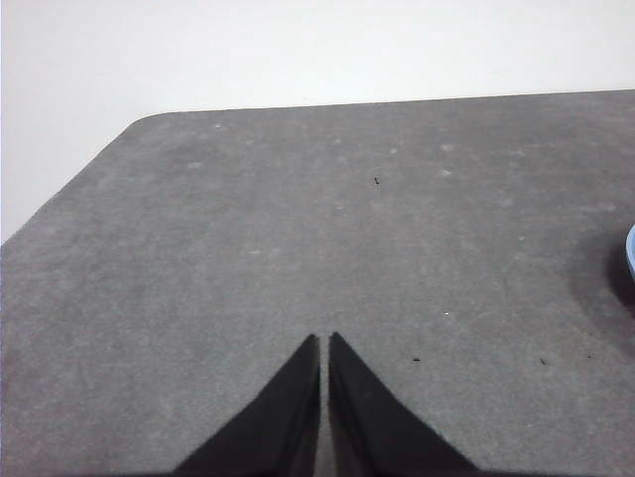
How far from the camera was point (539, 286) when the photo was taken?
321 millimetres

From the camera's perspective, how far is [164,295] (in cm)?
33.2

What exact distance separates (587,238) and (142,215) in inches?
15.59

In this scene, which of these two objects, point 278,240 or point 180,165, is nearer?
point 278,240

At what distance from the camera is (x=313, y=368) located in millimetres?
101

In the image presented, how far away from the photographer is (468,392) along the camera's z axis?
250mm

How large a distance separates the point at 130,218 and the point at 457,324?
0.32 metres

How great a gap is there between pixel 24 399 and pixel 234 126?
466mm

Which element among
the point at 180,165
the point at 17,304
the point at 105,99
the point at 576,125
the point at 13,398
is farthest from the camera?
the point at 105,99

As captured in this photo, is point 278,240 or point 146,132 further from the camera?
point 146,132

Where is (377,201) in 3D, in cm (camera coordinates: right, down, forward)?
(5.1, -3.7, 43.7)

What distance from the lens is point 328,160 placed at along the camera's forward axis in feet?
1.73

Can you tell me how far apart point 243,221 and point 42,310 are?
17.2 centimetres

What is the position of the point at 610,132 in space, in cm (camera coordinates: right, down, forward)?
(35.0, -13.0, 55.4)

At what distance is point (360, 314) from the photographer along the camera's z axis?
30.5 centimetres

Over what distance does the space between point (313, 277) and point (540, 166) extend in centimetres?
29.9

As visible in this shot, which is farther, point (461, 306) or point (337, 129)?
point (337, 129)

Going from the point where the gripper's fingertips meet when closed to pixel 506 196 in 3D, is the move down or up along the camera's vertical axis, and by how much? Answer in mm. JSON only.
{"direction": "up", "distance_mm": 71}

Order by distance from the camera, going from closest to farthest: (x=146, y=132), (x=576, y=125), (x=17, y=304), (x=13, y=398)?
(x=13, y=398), (x=17, y=304), (x=576, y=125), (x=146, y=132)

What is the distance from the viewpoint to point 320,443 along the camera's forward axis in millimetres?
229

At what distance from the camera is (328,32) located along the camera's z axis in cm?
64.8

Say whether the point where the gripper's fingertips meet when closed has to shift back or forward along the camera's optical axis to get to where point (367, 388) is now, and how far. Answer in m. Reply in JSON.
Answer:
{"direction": "back", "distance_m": 0.032}

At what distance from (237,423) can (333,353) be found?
0.03 metres

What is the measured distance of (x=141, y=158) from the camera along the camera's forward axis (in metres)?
0.56

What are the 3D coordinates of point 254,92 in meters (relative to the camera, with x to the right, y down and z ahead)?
(-0.108, -0.224, 0.693)

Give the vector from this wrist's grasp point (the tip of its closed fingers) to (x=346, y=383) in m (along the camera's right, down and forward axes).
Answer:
(0.004, 0.000, -0.030)

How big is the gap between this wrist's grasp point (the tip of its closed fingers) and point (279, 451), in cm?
5.3
